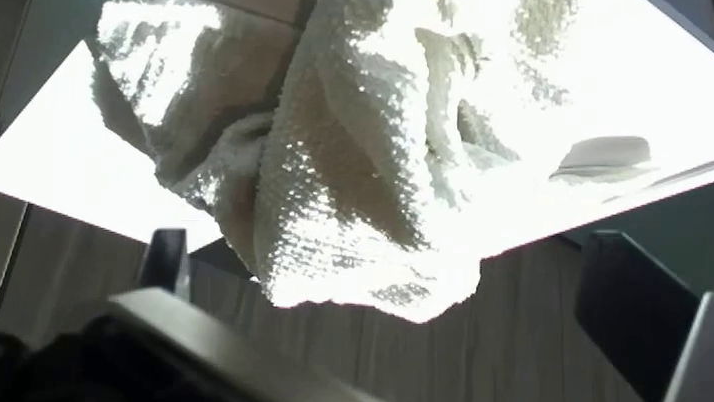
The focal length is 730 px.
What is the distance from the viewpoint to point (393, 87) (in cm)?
22.5

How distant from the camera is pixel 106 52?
0.845ft

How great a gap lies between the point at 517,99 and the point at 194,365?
0.200 metres

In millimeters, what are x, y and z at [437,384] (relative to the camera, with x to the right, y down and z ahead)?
(129, 304, 1281)

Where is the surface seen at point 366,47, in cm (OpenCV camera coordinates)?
(0.3, -4.6, 21.9)

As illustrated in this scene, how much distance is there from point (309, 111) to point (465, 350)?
3.755ft

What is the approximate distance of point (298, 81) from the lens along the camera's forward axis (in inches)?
10.14

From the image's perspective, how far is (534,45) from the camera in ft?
0.829

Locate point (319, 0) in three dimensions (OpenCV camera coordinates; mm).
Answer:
(-12, -63, 229)

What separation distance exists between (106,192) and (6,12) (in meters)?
0.587

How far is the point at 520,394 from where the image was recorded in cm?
141.8

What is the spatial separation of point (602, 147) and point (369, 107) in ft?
0.448

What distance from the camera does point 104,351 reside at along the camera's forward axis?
0.101m

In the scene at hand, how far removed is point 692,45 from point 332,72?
130 mm

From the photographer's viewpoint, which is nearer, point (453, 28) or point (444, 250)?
point (453, 28)

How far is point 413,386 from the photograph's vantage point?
124.1 cm

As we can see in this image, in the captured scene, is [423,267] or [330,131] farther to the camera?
[423,267]

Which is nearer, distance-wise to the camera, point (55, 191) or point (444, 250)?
point (444, 250)

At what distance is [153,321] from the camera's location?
0.102m

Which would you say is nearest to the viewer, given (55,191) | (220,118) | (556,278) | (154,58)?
(154,58)

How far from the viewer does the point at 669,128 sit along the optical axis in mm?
314

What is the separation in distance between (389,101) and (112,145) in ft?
0.535

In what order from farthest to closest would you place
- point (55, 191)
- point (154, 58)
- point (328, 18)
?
point (55, 191), point (154, 58), point (328, 18)
